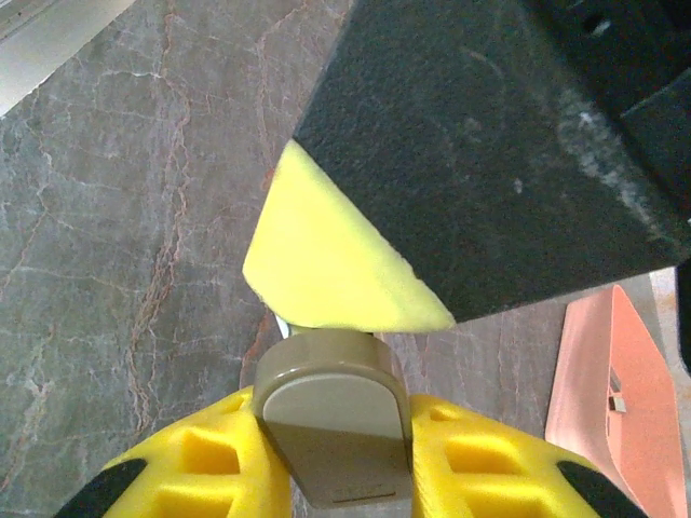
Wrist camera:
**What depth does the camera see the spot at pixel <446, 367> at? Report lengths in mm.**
approx. 245 millimetres

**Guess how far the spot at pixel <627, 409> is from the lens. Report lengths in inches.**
approx. 15.7 inches

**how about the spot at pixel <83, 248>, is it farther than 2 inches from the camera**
yep

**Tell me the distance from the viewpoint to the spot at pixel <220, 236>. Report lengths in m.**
approx. 0.173 metres

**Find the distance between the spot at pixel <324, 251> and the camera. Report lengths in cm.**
approx. 6.4 centimetres

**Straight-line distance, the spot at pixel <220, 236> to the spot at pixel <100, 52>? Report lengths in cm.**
approx. 8.4 centimetres

